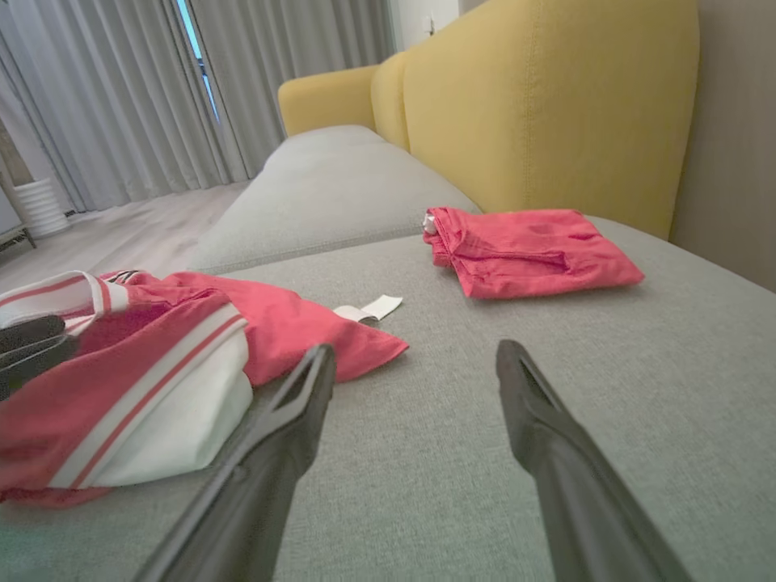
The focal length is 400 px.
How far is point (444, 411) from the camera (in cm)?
24.1
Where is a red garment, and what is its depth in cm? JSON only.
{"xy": [526, 253], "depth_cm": 33.5}
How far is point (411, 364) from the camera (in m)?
0.276
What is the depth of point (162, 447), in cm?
21.6
